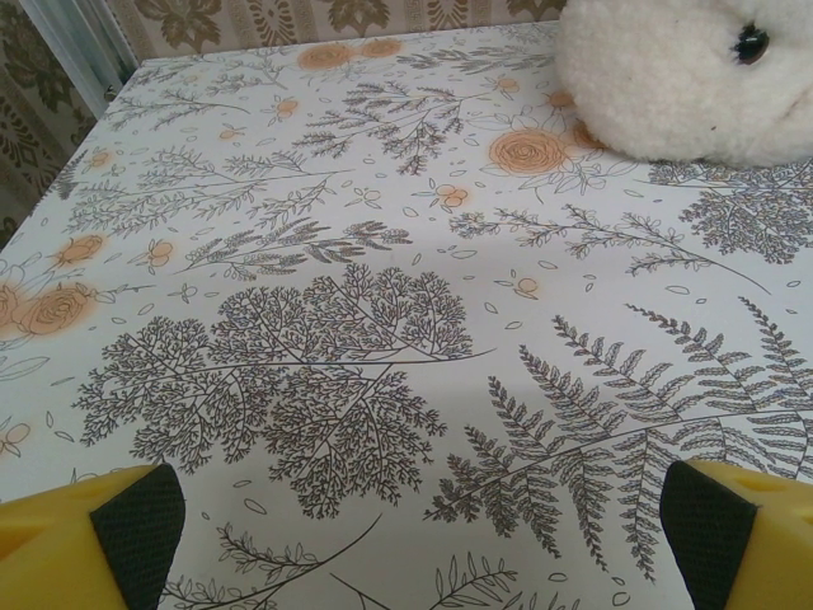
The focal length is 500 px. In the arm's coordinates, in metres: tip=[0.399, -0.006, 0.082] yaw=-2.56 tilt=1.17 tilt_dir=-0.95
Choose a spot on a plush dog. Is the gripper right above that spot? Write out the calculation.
Plush dog: pixel (670, 79)
Where the gripper would land: (440, 571)
Offset right in the image ≈ 0.104 m
Offset up in the image ≈ 0.165 m
Image right, in the arm's axes = (cos(yaw), sin(yaw)) = (cos(-2.56), sin(-2.56)) = (-0.836, -0.549)
Image up, in the arm's axes = (-sin(yaw), cos(yaw)) = (0.549, -0.836)
Move = offset right × image right + offset up × image up = 0.104 × (-0.836, -0.549) + 0.165 × (0.549, -0.836) = (0.004, -0.195) m
Goal = tip + move = (0.399, -0.006) + (0.004, -0.195) = (0.403, -0.201) m
Distance to move = √(0.004² + (-0.195)²) = 0.195 m
Lined up (within 0.02 m)? 0.195 ≥ 0.02, so no
